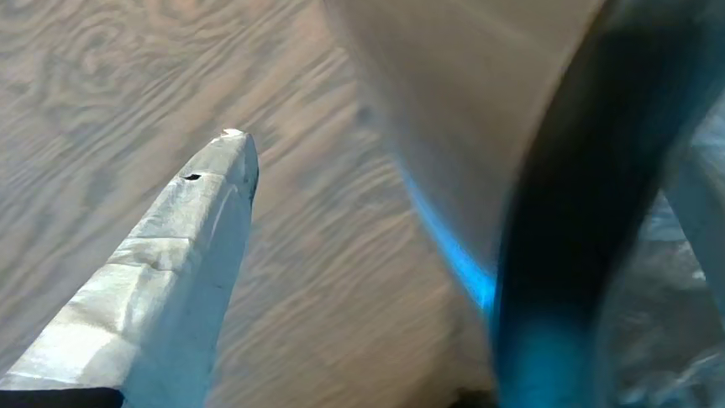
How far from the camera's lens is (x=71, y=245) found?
17.63 inches

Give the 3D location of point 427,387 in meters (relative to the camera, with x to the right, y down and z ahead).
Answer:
(0.072, 0.201, 0.606)

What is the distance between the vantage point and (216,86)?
0.394 m

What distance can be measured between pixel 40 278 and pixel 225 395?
8.09 inches

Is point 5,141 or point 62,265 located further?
point 62,265

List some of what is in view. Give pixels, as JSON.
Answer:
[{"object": "steel bin", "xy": [476, 33]}]

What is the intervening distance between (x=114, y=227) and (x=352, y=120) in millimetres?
203

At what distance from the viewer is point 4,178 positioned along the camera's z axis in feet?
1.350

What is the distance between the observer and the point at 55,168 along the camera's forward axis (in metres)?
0.412

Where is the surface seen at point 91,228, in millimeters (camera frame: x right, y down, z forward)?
(-208, 18, 441)

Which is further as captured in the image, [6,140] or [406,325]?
[406,325]

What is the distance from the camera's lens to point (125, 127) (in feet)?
1.318

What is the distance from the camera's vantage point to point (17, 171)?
1.345ft

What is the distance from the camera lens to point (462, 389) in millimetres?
618

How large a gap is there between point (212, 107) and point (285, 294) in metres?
0.188

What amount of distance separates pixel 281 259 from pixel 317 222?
0.156 feet

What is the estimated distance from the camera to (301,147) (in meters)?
0.430

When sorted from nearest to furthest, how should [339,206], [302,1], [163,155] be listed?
[302,1], [163,155], [339,206]
